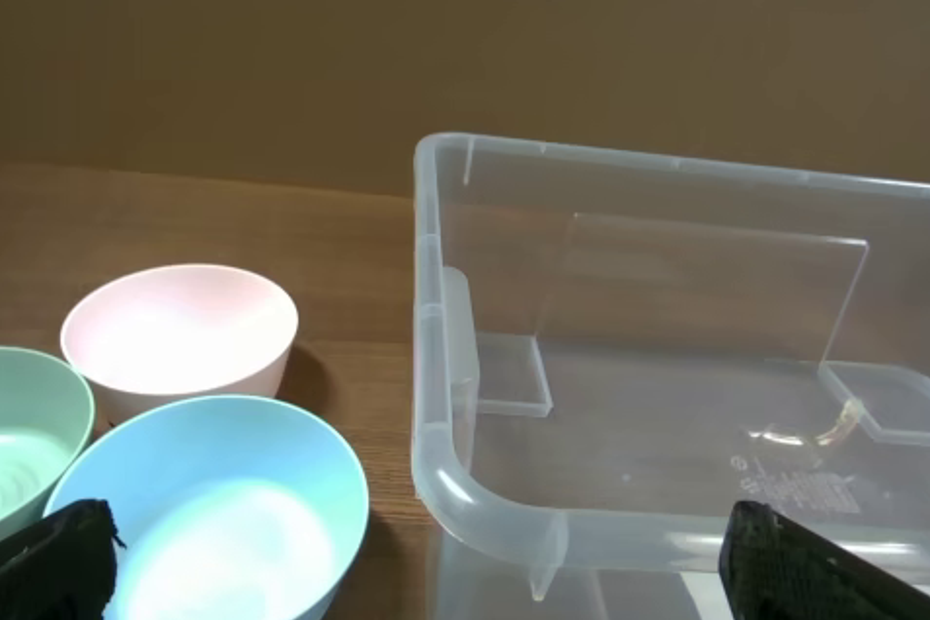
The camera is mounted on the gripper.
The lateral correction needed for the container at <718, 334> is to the right.
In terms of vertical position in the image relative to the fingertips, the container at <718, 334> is further up.
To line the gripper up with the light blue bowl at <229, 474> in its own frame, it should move 0.09 m to the left and 0.13 m down.
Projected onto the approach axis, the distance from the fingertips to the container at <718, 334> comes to 0.31 m.
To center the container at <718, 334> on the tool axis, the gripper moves 0.20 m to the right and 0.13 m down.
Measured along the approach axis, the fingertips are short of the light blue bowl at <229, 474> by 0.16 m.
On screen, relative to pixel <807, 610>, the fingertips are higher.
